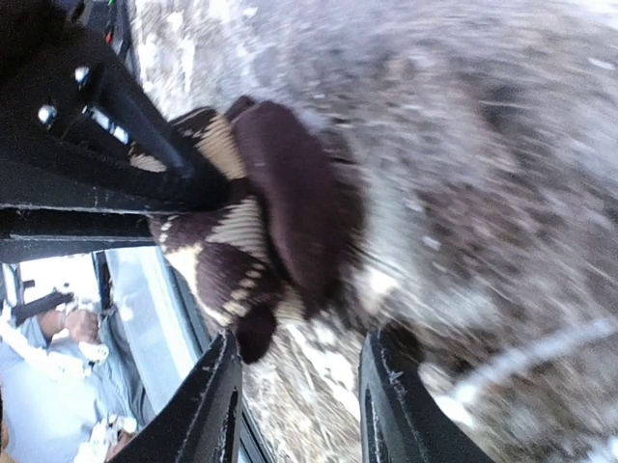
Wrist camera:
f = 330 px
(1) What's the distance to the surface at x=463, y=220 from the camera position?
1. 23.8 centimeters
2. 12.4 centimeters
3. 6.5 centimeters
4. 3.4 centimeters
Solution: 3. 6.5 centimeters
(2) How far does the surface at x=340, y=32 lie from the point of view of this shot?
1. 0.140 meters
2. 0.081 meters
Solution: 2. 0.081 meters
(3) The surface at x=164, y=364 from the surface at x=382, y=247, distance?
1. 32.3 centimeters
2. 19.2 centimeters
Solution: 1. 32.3 centimeters
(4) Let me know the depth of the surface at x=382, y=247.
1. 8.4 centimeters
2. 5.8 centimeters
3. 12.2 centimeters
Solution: 1. 8.4 centimeters
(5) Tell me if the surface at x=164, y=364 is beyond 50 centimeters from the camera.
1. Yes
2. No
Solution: 2. No
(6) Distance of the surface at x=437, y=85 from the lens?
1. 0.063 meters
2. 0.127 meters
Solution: 1. 0.063 meters
